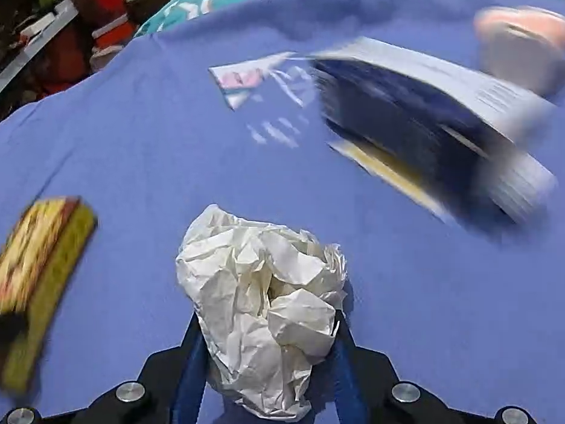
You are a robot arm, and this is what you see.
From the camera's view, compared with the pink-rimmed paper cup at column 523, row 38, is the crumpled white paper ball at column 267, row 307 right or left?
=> left
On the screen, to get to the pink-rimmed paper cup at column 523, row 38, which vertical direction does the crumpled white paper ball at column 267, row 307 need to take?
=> up
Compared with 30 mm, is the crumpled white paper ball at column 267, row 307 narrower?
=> no
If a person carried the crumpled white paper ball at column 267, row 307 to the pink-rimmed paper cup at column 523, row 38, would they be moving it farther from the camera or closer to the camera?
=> farther
